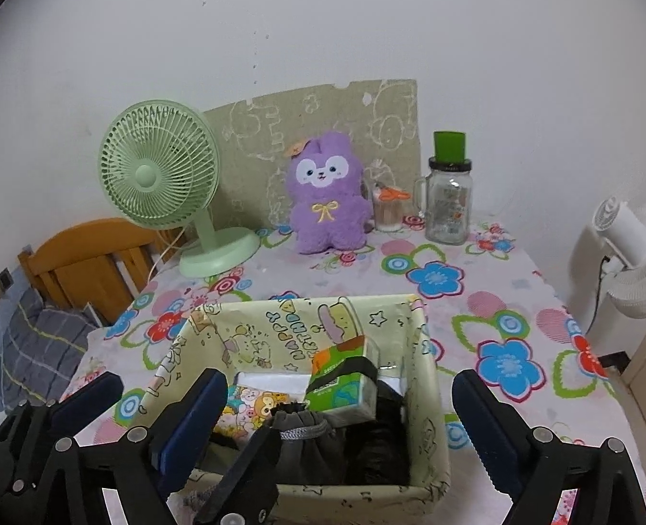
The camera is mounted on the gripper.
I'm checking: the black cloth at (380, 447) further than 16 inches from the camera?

nope

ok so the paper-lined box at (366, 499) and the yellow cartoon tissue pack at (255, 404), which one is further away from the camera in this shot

Probably the yellow cartoon tissue pack.

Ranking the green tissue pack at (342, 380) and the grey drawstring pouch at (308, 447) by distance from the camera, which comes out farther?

The green tissue pack sits farther back.

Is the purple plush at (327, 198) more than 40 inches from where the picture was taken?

nope

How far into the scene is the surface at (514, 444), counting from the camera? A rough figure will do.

It's about 2 inches away.

